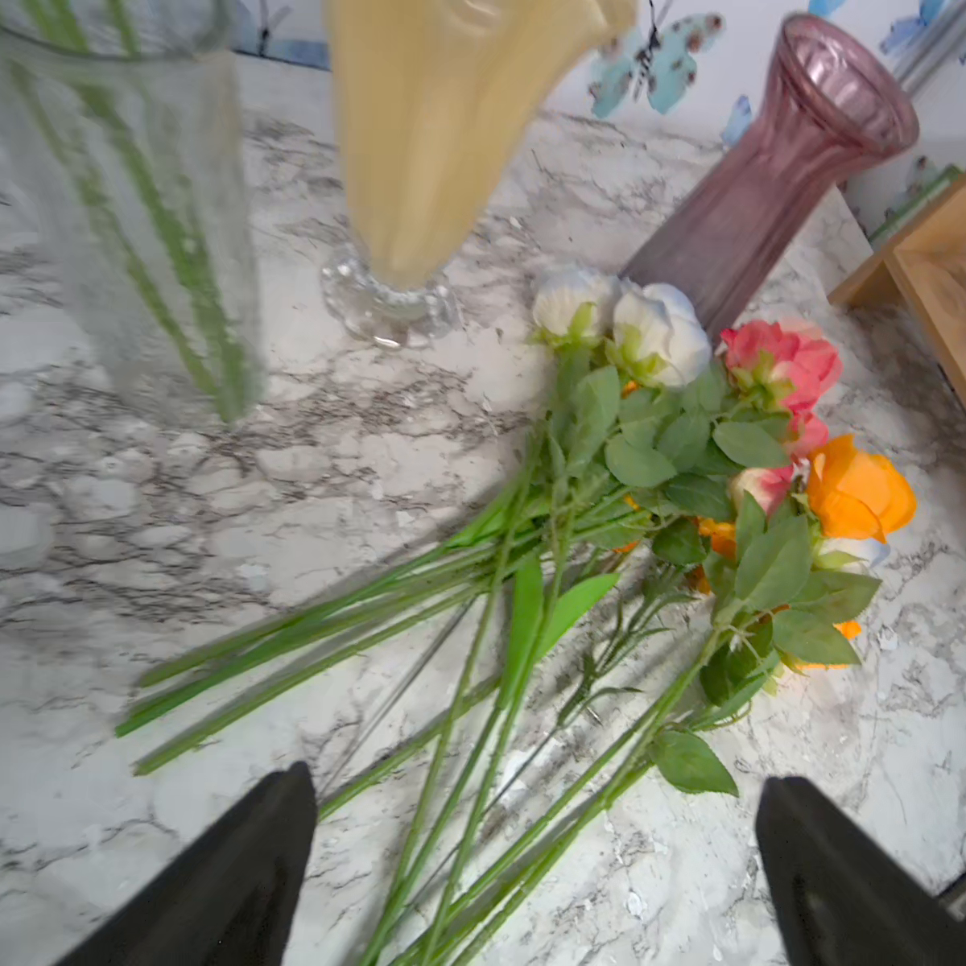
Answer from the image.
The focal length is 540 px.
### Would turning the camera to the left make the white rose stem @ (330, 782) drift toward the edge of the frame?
No

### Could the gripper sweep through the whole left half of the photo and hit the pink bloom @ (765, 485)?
No

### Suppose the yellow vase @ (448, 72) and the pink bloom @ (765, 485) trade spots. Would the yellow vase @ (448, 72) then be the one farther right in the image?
Yes

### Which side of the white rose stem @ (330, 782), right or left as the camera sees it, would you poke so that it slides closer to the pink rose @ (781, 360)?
Left

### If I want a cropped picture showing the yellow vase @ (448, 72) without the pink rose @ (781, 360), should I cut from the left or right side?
Right

